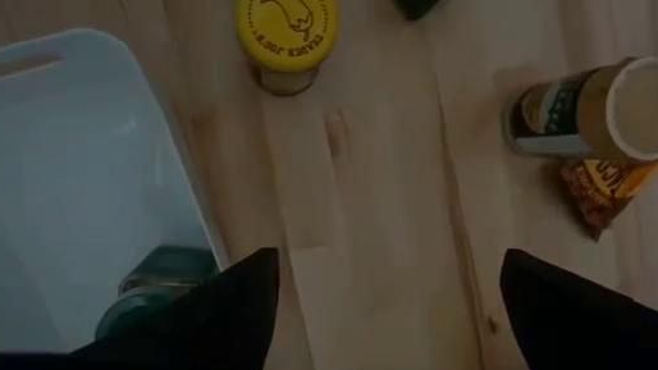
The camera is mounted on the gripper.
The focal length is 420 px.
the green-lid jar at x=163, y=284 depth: 22.3 centimetres
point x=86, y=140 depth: 29.2 centimetres
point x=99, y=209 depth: 29.6 centimetres
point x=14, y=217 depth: 29.0 centimetres
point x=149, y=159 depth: 29.7 centimetres
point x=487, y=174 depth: 32.8 centimetres
